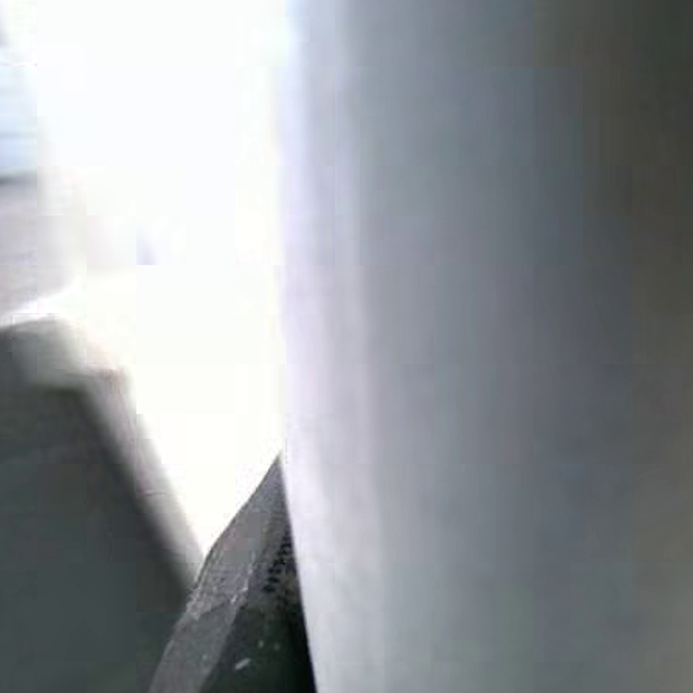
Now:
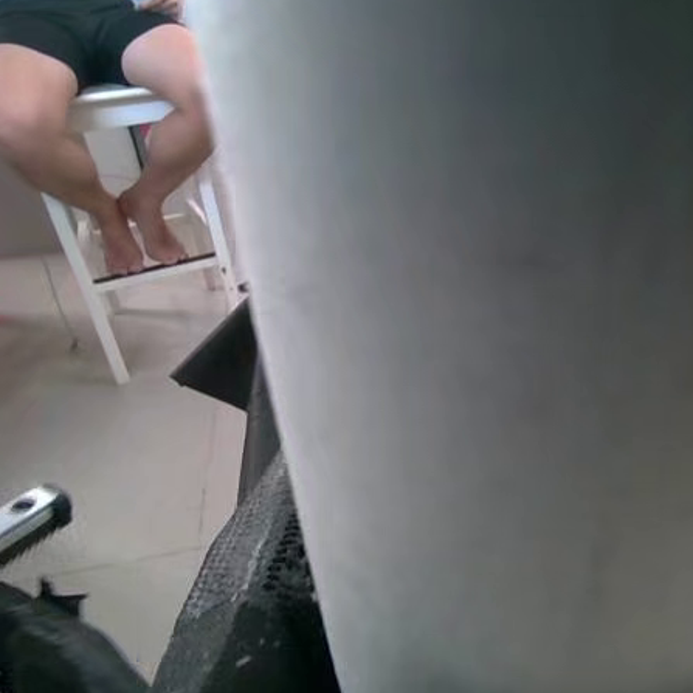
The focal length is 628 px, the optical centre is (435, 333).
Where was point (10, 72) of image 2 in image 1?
out of view
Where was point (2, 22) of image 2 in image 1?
out of view
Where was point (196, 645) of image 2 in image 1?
on the gripper
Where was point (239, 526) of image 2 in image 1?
on the gripper
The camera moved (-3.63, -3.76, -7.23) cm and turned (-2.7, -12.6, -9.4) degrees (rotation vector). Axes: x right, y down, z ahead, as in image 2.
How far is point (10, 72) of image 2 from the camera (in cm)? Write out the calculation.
Same point in image 1: out of view, so can't triangulate
Depth by eye ~ 103.2 cm
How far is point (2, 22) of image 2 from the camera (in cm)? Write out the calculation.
Same point in image 1: out of view, so can't triangulate
Depth by eye ~ 107.0 cm
